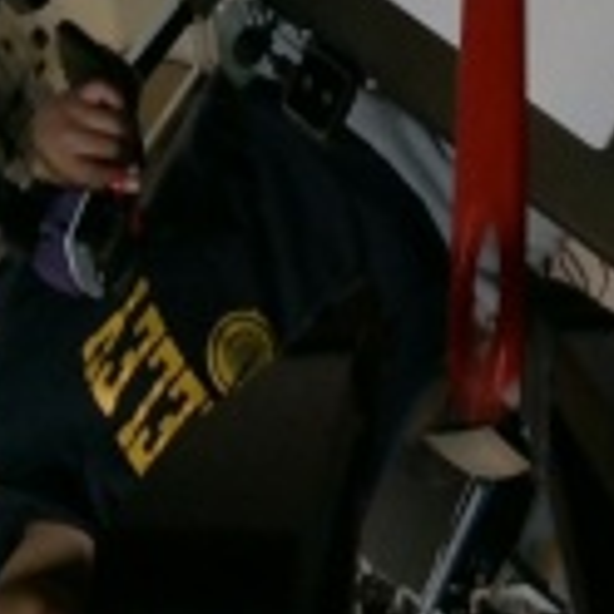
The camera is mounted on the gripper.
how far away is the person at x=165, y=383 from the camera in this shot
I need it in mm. Estimated at 732 millimetres.
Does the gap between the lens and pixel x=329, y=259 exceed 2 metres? no
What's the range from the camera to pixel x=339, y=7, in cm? 56.0 centimetres or so.
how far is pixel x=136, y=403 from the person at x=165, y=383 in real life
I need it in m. They're about 0.029 metres apart.
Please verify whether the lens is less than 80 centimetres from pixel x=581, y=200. yes
